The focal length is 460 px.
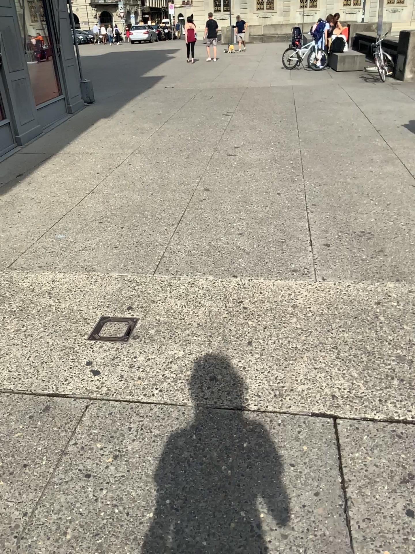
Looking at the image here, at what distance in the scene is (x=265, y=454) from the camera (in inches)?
72.8

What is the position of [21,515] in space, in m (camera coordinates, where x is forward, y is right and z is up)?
(1.66, -0.67, -0.88)

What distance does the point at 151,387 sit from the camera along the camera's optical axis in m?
2.25

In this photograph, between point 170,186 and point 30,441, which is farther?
point 170,186

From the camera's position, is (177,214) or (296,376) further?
(177,214)

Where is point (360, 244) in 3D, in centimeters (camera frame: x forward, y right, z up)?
(354, 119, 20)

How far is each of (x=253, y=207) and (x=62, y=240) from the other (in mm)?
1718

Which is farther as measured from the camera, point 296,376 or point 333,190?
point 333,190

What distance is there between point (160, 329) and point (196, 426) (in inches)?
32.5

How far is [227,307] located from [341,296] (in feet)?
2.40

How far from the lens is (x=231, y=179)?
4922mm

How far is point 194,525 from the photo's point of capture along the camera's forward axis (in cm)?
160

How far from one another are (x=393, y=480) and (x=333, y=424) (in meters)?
0.33

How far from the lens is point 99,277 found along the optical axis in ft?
10.8

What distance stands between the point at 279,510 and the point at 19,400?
4.26ft

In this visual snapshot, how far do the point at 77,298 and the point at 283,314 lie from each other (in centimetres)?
135

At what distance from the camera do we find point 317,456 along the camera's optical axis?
1828 mm

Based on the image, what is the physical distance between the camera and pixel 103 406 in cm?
213

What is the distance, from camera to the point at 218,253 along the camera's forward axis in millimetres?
3531

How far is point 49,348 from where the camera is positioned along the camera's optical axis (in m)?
2.58

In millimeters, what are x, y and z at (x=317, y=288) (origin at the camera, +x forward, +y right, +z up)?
(3031, 733, -111)

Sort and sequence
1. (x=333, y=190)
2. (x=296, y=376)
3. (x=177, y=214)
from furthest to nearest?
(x=333, y=190)
(x=177, y=214)
(x=296, y=376)

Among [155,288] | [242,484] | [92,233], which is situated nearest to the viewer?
[242,484]
